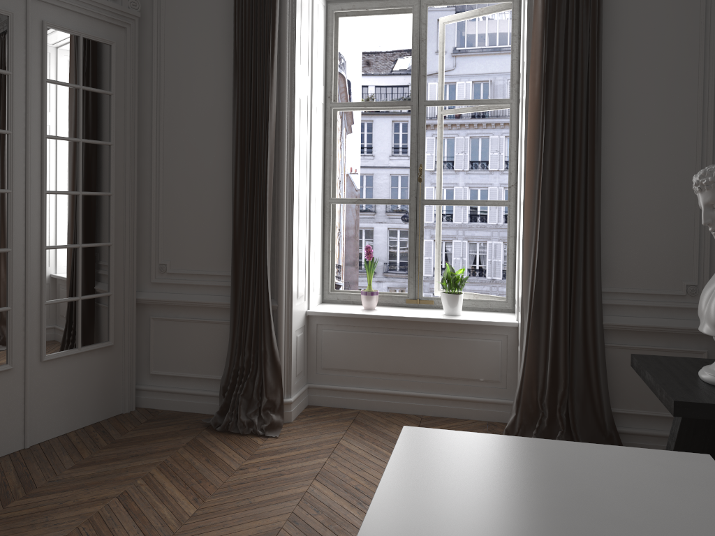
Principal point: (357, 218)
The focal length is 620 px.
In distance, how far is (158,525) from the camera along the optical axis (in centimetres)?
278

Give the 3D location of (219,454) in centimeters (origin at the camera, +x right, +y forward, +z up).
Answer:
(-80, 357, -137)

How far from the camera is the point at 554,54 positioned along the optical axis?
11.9ft

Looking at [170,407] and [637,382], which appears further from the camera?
[170,407]

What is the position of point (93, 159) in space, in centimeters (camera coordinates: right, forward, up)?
(-170, 399, 38)

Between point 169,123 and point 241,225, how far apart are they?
921 mm

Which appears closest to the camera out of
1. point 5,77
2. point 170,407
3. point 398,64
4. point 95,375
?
point 5,77

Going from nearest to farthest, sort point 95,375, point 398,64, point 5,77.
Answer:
point 5,77 → point 95,375 → point 398,64

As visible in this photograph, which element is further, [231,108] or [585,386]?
[231,108]

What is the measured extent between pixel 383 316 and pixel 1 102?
2684mm

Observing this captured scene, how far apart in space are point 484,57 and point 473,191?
159 centimetres

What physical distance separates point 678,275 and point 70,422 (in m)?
3.81

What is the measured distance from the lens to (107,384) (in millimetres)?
4125

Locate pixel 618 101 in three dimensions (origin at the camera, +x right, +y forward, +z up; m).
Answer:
(1.55, 3.66, 0.69)

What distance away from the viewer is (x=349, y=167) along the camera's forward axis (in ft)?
24.8

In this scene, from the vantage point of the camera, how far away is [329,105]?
15.5 feet

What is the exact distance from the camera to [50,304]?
12.3ft

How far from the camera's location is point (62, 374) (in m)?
3.82

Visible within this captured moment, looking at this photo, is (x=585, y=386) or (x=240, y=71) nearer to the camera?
(x=585, y=386)

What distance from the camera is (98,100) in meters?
4.01

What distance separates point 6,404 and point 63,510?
921 mm

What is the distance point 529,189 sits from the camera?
3680 mm

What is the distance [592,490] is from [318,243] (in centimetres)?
327
